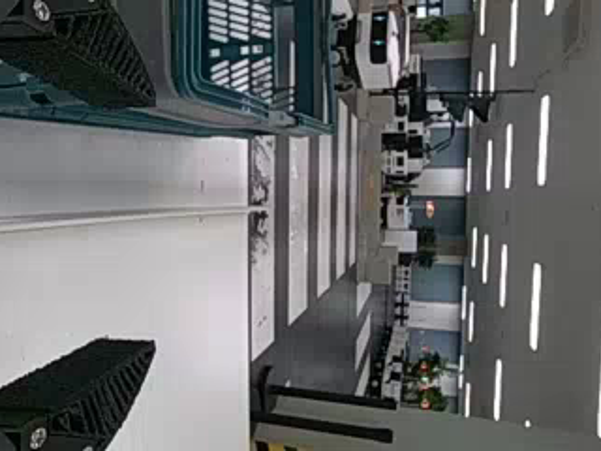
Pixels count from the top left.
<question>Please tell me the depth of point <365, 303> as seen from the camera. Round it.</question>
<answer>7.9 meters</answer>
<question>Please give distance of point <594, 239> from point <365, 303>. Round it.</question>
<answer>4.5 meters</answer>
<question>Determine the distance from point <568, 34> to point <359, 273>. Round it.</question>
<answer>4.3 meters</answer>
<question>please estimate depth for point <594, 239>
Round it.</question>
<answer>4.0 meters</answer>
